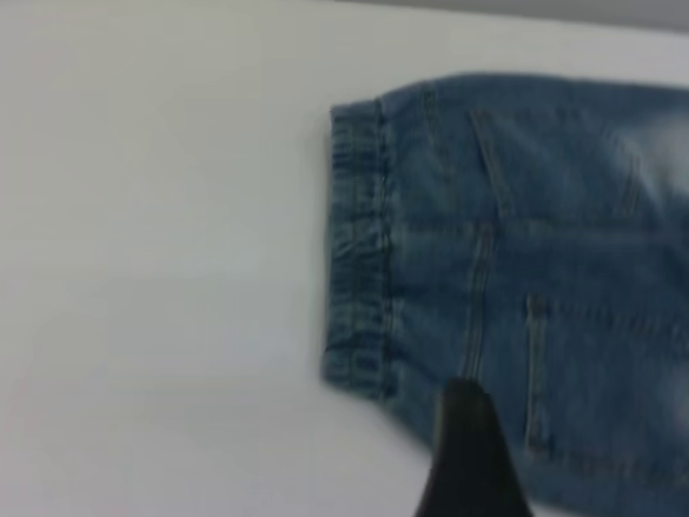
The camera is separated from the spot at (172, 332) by 478 millimeters.
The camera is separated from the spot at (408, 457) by 447 millimeters.
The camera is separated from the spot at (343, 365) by 473 millimeters.
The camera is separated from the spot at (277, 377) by 468 millimeters.
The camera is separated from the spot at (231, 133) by 588 millimeters.
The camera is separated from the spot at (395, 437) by 453 millimeters.
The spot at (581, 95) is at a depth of 652 millimeters.
